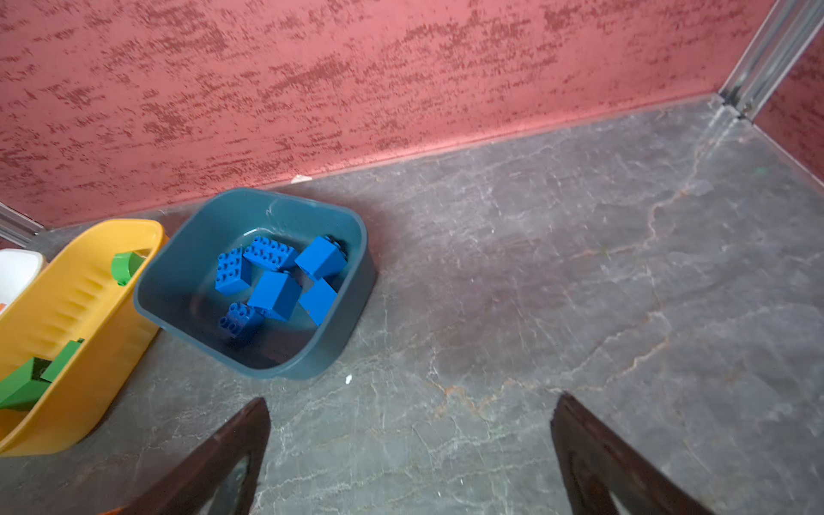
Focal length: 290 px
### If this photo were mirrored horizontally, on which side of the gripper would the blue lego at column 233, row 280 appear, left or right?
right

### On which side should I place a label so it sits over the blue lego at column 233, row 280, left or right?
left

